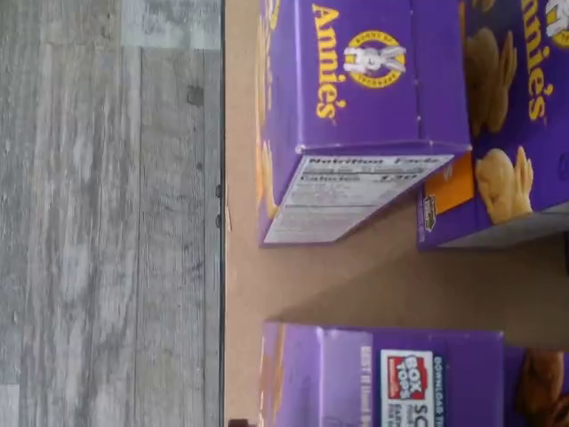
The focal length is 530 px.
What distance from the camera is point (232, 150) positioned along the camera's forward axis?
34.2 centimetres

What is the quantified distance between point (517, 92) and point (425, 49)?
0.102m

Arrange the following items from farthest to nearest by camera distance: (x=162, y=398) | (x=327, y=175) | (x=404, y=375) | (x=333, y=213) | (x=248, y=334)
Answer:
(x=162, y=398), (x=248, y=334), (x=333, y=213), (x=327, y=175), (x=404, y=375)

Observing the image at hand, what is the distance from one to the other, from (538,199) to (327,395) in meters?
0.132

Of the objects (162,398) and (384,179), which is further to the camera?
(162,398)

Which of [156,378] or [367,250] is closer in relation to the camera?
[367,250]

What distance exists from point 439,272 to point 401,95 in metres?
0.224

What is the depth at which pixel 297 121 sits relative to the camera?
0.455ft

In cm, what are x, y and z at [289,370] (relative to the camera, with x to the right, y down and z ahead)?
(-0.1, 4.8, 17.4)

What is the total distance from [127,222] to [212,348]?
110 millimetres

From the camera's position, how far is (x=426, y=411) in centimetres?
12.7

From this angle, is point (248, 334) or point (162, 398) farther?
point (162, 398)

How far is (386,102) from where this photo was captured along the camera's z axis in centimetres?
13.9

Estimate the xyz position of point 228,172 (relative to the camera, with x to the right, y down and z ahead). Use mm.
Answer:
(-40, -32, 339)

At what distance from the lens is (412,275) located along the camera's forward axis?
0.341 metres

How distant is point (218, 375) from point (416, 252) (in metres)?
0.164

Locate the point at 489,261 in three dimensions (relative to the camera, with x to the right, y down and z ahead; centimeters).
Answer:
(12.8, 2.5, 34.9)

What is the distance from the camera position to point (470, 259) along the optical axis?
1.139ft

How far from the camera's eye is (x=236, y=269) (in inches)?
12.93

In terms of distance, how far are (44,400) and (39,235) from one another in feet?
0.371

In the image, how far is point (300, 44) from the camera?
140 millimetres

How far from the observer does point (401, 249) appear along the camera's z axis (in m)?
0.343

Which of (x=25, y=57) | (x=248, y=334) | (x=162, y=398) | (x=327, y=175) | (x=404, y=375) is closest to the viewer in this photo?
(x=404, y=375)
